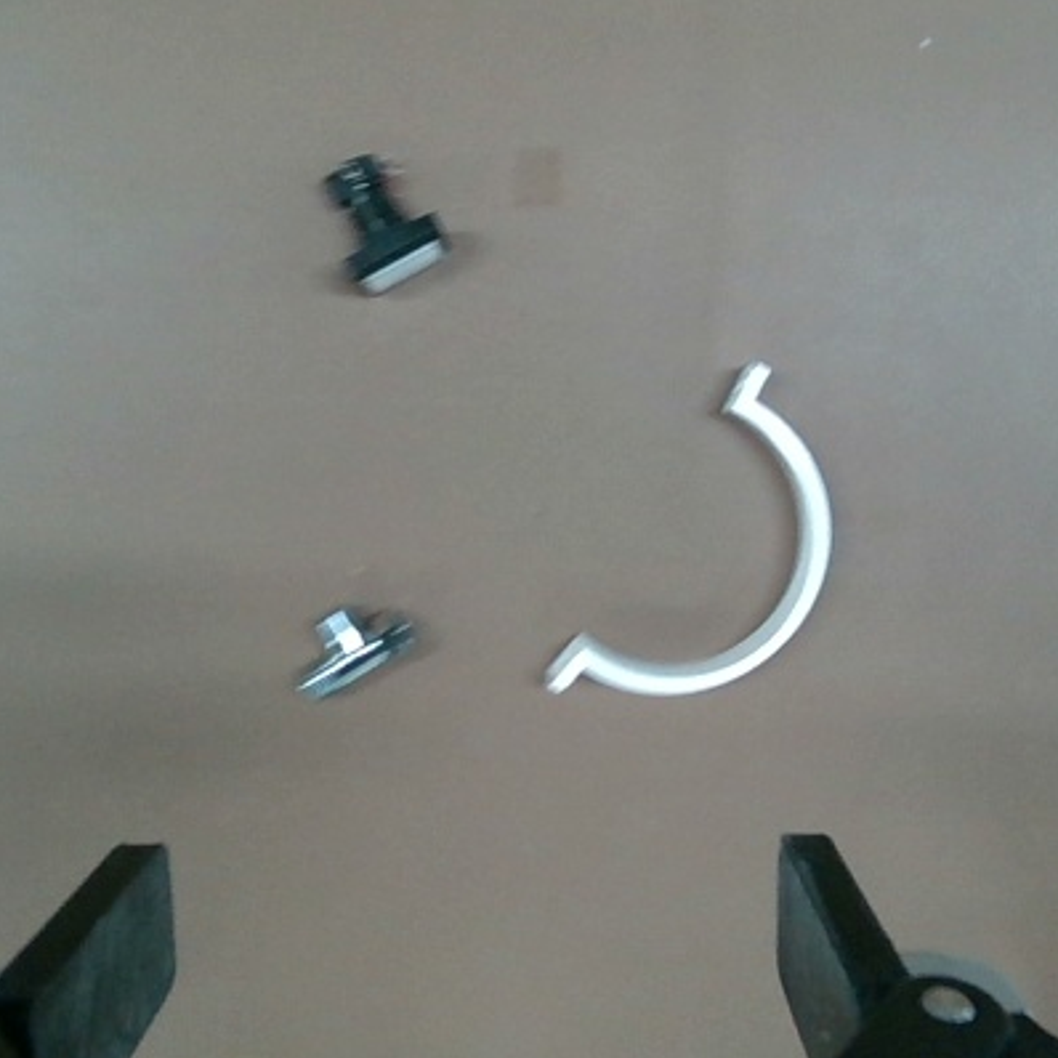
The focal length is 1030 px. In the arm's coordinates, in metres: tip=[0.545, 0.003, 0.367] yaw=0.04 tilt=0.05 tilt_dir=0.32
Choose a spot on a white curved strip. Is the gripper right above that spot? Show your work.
White curved strip: at (586, 660)
Going straight down, the gripper lands at: (491, 539)
Offset right in the picture ~ 0.049 m
Offset up in the picture ~ -0.063 m
Picture right, in the arm's axes = (cos(yaw), sin(yaw)) = (cos(0.04), sin(0.04)) = (0.999, 0.040)
Picture up, in the arm's axes = (-sin(yaw), cos(yaw)) = (-0.040, 0.999)
Move = offset right * picture right + offset up * picture up = 0.049 * (0.999, 0.040) + (-0.063) * (-0.040, 0.999) = (0.051, -0.061) m
Goal = tip + move = (0.545, 0.003) + (0.051, -0.061) = (0.596, -0.058) m
Distance to move = sqrt(0.051**2 + (-0.061)**2) = 0.080 m
Lined up (within 0.02 m)? 0.080 >= 0.02, so no
